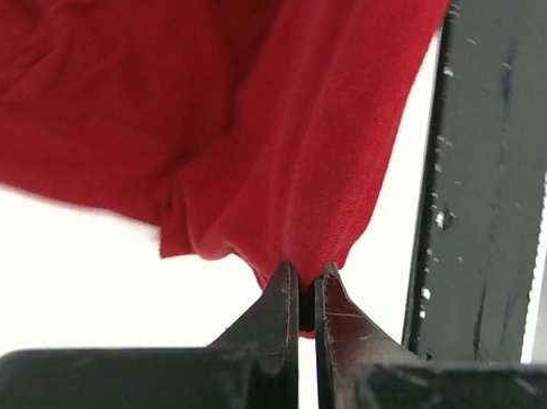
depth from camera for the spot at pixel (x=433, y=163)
It's roughly 35.3 cm from the lens.
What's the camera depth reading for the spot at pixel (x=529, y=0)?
That's 35.7 cm.
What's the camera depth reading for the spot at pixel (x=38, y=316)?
29.2 cm, roughly.
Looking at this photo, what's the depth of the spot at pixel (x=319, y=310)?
Approximately 10.0 cm.
